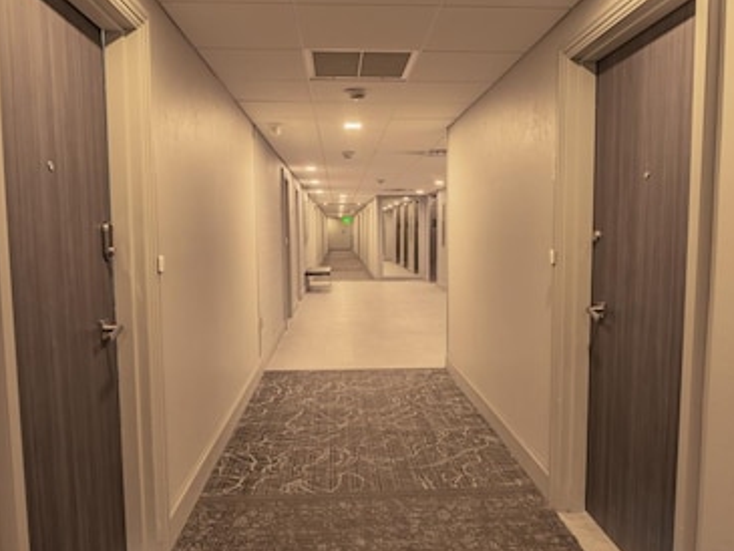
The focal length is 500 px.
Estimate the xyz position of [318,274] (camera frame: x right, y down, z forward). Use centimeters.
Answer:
(-121, -2, 1264)

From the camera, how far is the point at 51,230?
167cm

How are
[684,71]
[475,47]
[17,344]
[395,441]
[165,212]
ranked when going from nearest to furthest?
[17,344], [684,71], [165,212], [475,47], [395,441]

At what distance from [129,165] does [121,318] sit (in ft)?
2.09

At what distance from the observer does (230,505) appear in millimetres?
2687

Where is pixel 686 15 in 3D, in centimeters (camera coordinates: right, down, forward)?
(117, -95, 182)

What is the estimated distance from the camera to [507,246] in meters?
3.40

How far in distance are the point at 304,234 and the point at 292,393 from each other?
24.4 feet

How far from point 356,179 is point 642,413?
7.95 m

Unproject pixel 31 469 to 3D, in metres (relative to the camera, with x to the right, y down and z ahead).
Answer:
(-1.02, 0.59, 1.53)

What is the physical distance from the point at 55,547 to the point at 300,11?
2387 mm

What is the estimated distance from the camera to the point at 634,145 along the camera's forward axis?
85.5 inches

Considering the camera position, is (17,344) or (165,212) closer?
(17,344)

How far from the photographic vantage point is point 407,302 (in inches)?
386

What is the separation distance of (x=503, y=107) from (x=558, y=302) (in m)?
1.56

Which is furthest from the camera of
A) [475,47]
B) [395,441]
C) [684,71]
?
[395,441]

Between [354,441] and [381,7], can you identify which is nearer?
[381,7]

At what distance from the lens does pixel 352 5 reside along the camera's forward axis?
2339 mm

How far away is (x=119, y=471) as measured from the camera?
2157 mm

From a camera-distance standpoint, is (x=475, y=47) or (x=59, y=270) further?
(x=475, y=47)

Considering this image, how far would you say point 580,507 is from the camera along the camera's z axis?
2.61 meters

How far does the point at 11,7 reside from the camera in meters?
1.48

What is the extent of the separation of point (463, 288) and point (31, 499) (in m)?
3.76
